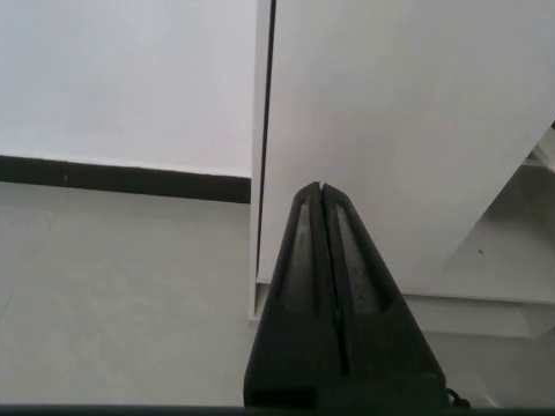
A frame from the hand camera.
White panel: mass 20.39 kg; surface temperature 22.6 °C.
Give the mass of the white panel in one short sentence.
The white panel has a mass of 20.39 kg.
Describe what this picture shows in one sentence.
A black gripper with its fingers together points toward a white cabinet-like panel standing on a grey floor, beside a white wall with a dark baseboard.
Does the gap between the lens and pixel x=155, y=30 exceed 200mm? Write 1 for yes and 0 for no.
1
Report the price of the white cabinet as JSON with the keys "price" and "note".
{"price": null, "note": "The price can't be told from the photo."}
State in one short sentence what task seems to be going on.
No clear task is visible, though the gripper may be approaching or working near the white cabinet.
